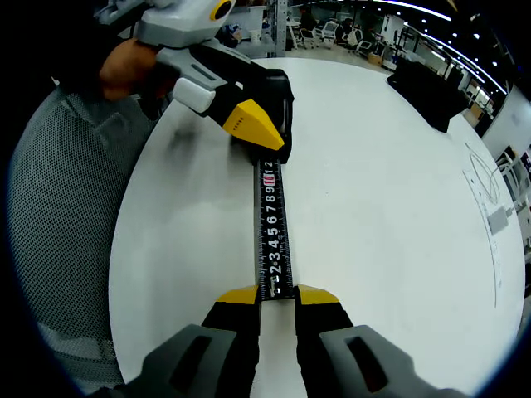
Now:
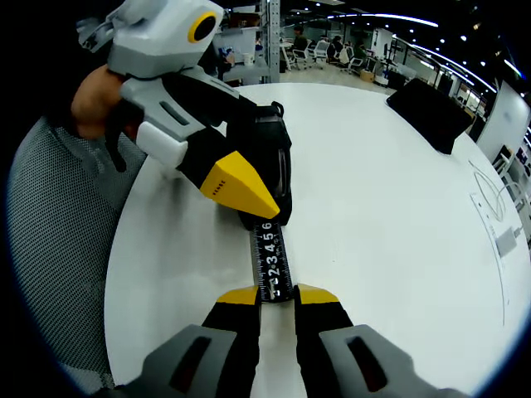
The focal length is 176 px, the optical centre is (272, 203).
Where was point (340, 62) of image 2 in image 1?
[348, 44]
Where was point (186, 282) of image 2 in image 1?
[195, 219]
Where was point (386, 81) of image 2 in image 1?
[394, 66]
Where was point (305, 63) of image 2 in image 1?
[312, 42]
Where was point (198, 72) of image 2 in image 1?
[215, 43]
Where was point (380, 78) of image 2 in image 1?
[388, 63]
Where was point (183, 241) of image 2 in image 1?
[194, 184]
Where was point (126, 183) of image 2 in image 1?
[138, 144]
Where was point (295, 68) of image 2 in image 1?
[302, 47]
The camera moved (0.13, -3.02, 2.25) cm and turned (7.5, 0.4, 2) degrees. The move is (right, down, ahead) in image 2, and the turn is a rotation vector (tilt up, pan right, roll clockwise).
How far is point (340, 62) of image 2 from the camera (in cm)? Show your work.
In image 1: (348, 44)
Lens distortion: too large to triangulate
Depth ~ 344.2 cm
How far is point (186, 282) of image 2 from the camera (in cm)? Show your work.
In image 1: (195, 219)
Lens distortion: too large to triangulate
Depth ~ 12.6 cm
